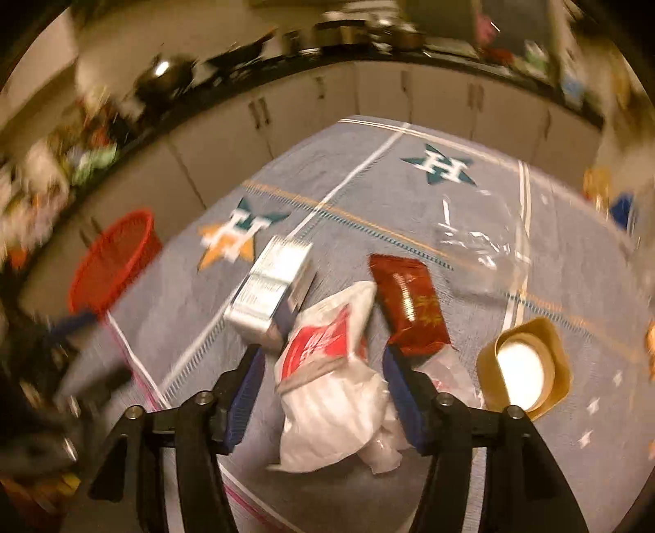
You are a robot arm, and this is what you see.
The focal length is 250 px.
Q: Please identify which of the point at (145, 131) and the point at (386, 260) is nearest the camera.
A: the point at (386, 260)
Q: So how much further back is the point at (394, 141) than the point at (391, 369), then?
A: 23.5 cm
Q: Along the viewing direction, how far away is the point at (266, 470)?
A: 12.9 cm
Q: Of the point at (260, 279) and the point at (401, 93), is the latter farther from the camera?
A: yep
Q: How far is it from the point at (386, 260) over to the point at (401, 93)?
A: 144.1 cm
Q: I want to know how far the point at (145, 131) is from the point at (394, 141).
A: 84.5 cm
